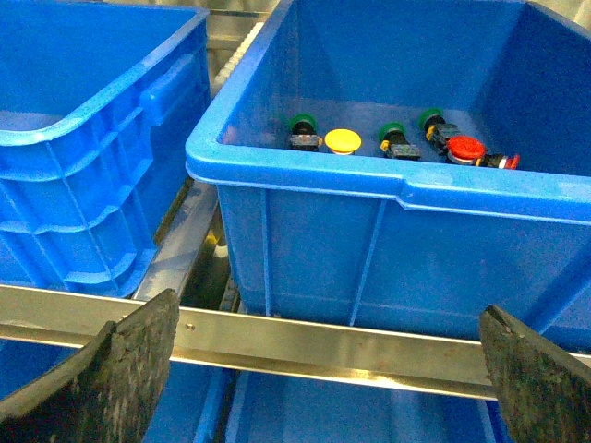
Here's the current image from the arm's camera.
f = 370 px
**Which way, left or right, should you tell someone standing in front of the camera and facing it to turn so the upright red button at [465, 149] is straight ahead?
[1] left
[2] right**
[1]

**Suppose someone exchanges the positions of the yellow button at [342, 139] and the upright red button at [465, 149]; where would the yellow button at [342, 139] sit relative to the upright red button at [465, 149] in the photo, right or left?
[1] left
[2] right**
[2]

